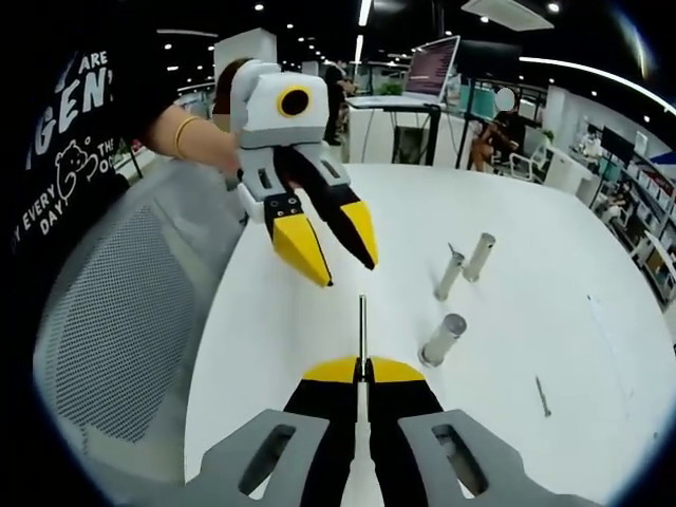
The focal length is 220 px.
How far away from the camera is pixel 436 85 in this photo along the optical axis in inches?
18.19

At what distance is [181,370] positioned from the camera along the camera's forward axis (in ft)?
0.569

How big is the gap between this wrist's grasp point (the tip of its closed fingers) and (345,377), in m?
0.043

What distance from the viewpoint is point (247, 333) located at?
0.204 meters

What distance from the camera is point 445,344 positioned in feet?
0.506

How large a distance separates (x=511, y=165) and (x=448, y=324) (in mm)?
2271

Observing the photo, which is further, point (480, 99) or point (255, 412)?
point (480, 99)

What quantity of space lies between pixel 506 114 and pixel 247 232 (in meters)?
2.261

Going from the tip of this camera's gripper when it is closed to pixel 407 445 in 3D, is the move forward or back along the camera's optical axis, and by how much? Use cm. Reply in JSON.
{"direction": "back", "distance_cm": 8.2}

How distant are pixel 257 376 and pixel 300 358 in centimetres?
4.6

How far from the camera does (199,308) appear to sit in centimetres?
23.6

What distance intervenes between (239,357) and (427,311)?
201mm

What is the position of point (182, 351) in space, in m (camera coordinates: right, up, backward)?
(-0.197, -0.108, -0.187)

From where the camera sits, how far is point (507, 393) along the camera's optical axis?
5.89 inches

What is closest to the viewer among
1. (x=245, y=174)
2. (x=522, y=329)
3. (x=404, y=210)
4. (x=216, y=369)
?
(x=245, y=174)

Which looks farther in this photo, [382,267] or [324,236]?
[324,236]

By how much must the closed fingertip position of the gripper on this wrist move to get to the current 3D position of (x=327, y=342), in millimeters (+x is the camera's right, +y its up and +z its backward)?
(-27, -19, -77)

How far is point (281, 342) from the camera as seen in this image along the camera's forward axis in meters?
0.199

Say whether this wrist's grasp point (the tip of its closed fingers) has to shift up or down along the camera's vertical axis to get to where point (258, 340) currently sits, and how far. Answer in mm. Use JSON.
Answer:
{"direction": "down", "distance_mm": 21}

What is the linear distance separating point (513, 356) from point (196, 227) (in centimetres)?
43.1

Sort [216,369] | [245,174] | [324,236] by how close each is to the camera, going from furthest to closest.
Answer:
[324,236] > [216,369] > [245,174]

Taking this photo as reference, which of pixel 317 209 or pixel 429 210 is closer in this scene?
pixel 317 209

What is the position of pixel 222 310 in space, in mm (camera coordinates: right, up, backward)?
(-149, -60, -221)

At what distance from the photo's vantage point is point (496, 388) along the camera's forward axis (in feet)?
0.512

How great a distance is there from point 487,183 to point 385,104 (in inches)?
13.50

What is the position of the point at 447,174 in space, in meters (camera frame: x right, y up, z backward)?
(0.246, 0.216, -0.516)

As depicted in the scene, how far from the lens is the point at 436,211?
0.375 metres
